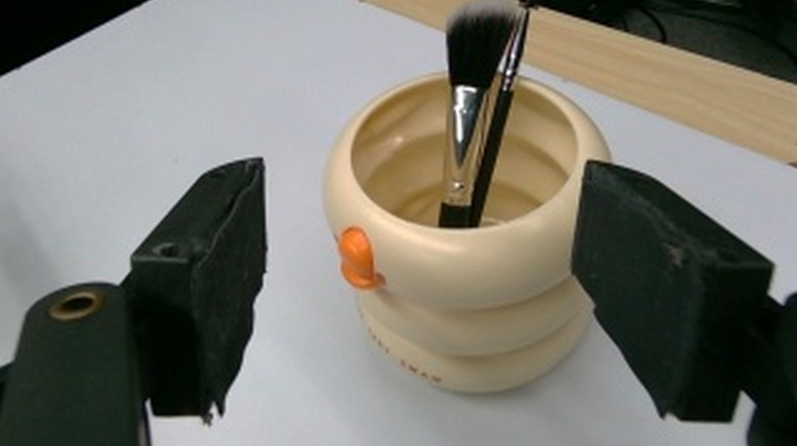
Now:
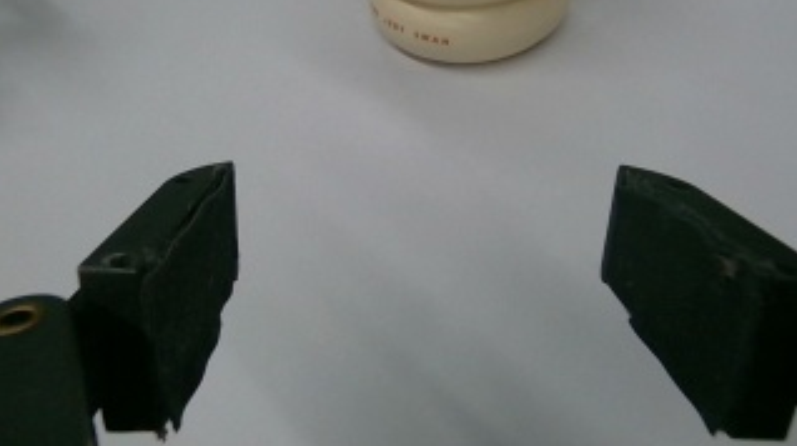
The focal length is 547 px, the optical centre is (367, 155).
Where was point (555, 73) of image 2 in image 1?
[568, 418]
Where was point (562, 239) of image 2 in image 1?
out of view
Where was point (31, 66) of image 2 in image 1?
[0, 309]
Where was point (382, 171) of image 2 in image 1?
out of view
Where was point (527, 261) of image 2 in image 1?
out of view
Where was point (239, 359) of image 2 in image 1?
out of view
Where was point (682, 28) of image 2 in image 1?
hidden
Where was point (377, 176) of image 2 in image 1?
out of view
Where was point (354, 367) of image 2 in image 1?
out of view
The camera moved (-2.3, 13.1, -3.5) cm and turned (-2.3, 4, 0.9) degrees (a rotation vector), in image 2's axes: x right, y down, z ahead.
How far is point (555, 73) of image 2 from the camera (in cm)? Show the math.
Match in image 1: (568, 418)
Lens distortion: small
Corrected for the turn = (568, 418) rotated by (2.3, -4, -0.9) degrees = (526, 383)
Disparity in y = 383 - 73 = 310 px
Pixels from centre = 383 - 155 = 228 px
Depth = (focal length · move down - pixels from centre · move ahead) / disparity = (547 · 13.1 - 228 · (-3.5)) / 310 = (7165.7 - (-798)) / 310 = 7963.7 / 310 = 25.7 cm
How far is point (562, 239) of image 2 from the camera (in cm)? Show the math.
Match in image 1: out of view, so can't triangulate
Estimated depth ≈ 19.4 cm
